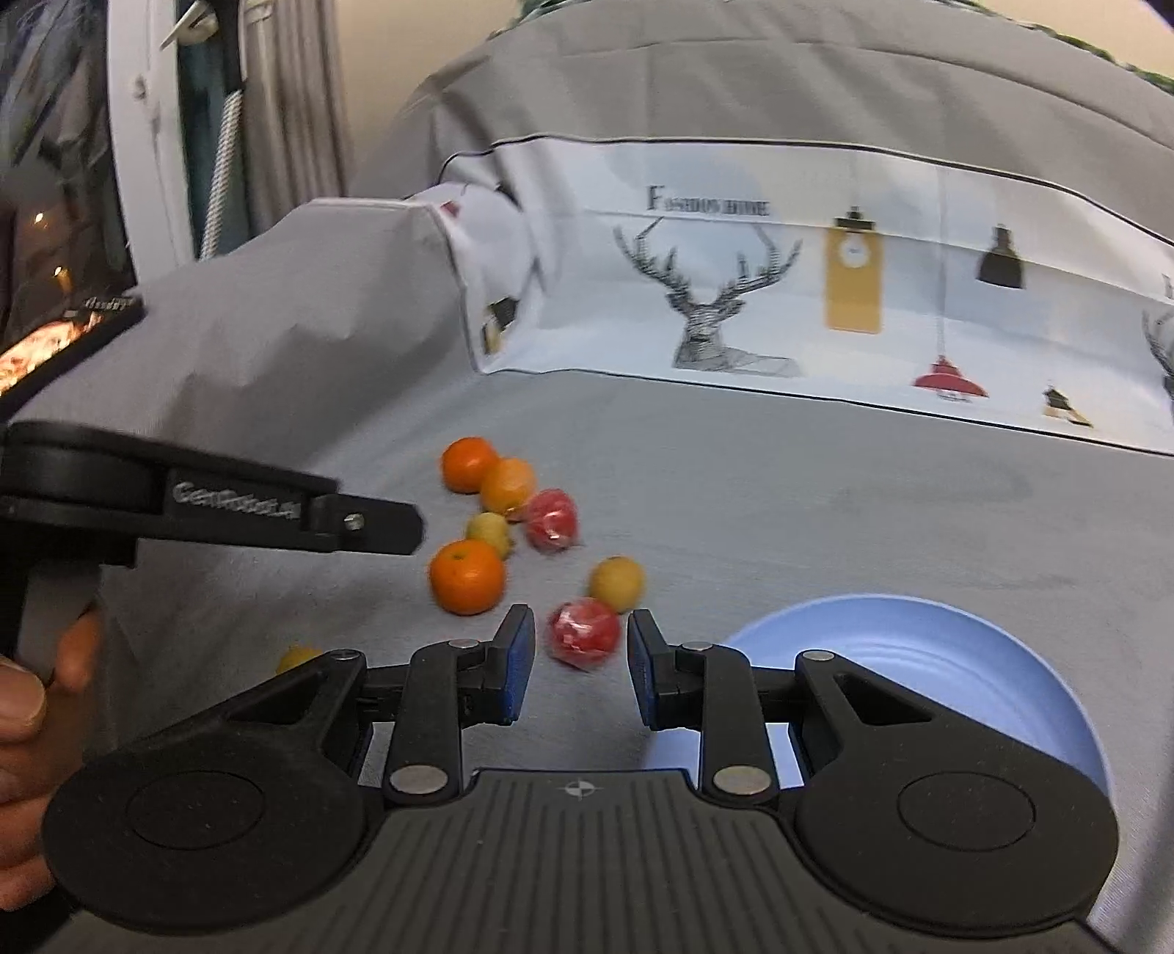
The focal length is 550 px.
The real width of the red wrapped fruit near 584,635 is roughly 3.3 cm.
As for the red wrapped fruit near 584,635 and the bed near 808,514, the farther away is the bed.
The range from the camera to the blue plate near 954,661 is 20.1 cm.
